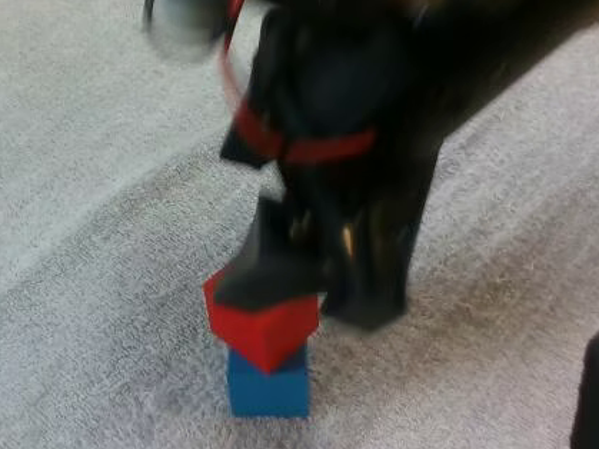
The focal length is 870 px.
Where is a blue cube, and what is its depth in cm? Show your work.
Position in the image: (259, 395)
Opposite edges: (228, 381), (308, 381)
Apparent size = 308 - 228 = 80 px
Physical size ≈ 3.9 cm
Depth = focal length × physical size / apparent size = 870 × 3.9 / 80 = 42.4 cm
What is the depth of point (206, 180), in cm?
56.0
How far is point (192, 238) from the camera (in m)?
0.531
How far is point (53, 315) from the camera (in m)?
0.507
